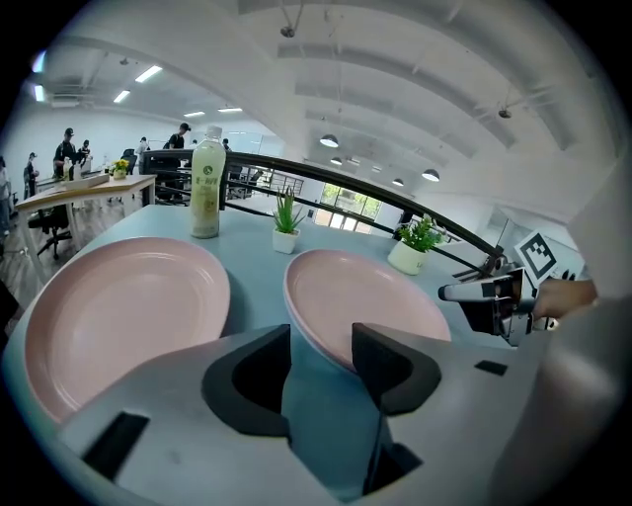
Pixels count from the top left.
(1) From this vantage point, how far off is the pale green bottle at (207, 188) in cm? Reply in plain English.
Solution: Around 22.5 cm.
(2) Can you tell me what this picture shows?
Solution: A fisheye view from a gripper over a light blue table with two pink plates, a bottle and two small potted plants, in a large white room with people in the background.
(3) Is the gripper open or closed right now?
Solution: The gripper is open.
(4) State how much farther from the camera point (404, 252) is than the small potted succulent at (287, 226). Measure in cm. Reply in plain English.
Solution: Just about 11.9 cm.
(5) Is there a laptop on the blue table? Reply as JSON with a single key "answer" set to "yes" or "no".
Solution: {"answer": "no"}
